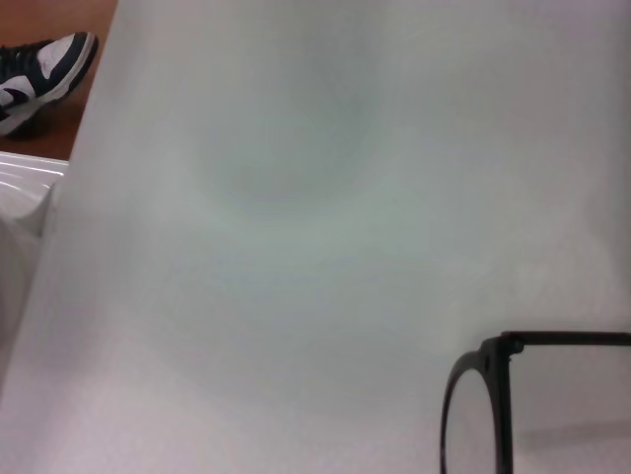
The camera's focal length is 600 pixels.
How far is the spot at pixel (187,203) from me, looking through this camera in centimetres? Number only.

29.3

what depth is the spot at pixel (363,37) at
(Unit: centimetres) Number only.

30.7

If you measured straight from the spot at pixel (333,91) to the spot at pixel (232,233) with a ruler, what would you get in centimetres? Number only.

8.9

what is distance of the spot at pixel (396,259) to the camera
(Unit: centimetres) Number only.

28.2

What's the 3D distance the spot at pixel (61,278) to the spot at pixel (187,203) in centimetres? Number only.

6.9

